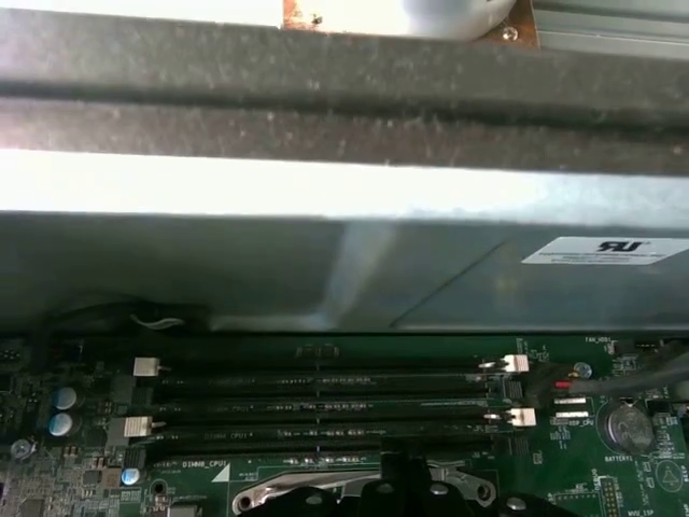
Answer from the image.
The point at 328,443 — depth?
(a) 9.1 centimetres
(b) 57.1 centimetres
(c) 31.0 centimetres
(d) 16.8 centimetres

d

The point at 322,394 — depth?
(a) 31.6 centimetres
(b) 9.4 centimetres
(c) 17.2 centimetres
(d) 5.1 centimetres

c

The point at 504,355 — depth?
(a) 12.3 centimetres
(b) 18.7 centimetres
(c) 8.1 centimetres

b

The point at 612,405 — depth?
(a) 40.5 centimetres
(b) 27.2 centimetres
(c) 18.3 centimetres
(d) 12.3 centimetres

c

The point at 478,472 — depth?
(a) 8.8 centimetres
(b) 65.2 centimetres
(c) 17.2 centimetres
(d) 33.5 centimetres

c

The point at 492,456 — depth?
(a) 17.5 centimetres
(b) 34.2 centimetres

a

